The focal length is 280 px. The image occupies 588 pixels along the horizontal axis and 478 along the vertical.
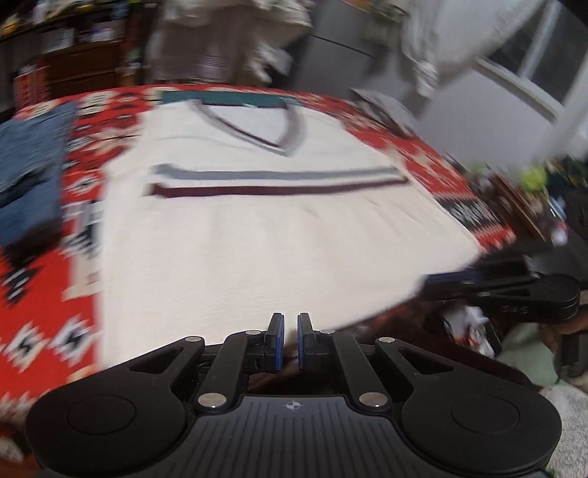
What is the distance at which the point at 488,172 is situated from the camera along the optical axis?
1.100 meters

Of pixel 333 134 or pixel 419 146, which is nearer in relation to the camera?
pixel 333 134

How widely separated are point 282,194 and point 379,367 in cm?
21.4

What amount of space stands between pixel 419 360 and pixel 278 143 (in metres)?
0.337

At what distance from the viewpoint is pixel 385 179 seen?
0.360m

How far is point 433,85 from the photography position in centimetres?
119.2

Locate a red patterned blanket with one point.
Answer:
(37,294)

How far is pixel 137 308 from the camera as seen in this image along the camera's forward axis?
0.154m

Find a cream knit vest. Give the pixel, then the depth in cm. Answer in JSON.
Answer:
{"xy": [265, 239], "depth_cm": 22.4}

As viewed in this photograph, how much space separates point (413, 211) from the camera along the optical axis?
1.086 ft

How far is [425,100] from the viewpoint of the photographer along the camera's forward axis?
52.57 inches

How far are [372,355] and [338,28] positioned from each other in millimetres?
1859

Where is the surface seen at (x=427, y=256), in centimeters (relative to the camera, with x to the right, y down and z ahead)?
(15.0, 0.0, 28.3)

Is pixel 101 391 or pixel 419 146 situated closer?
pixel 101 391

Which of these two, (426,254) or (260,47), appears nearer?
(426,254)

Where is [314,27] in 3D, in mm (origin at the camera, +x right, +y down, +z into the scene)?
(124, -1360, 1202)

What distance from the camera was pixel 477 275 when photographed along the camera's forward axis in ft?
0.679

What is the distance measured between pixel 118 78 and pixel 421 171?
65.31 inches

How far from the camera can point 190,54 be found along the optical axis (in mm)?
715
